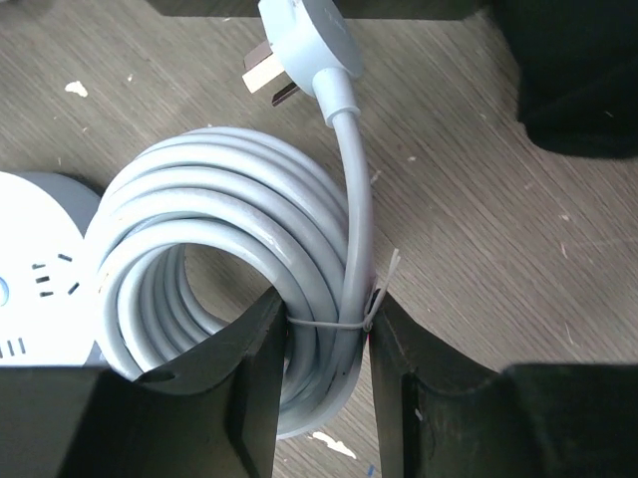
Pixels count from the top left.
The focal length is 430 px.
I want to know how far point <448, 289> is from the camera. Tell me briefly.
22.8 centimeters, roughly.
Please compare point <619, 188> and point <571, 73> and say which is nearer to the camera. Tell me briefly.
It's point <571, 73>.
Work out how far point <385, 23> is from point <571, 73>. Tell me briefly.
Just about 9.1 centimeters.
